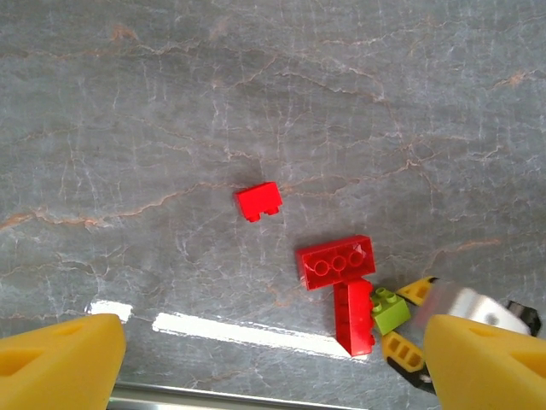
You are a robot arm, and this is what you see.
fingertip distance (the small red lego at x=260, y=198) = 17.0cm
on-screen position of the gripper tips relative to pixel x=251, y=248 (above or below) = below
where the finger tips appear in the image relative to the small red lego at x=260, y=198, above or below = below
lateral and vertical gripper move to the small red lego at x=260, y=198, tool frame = left: 1.0cm and down: 3.6cm
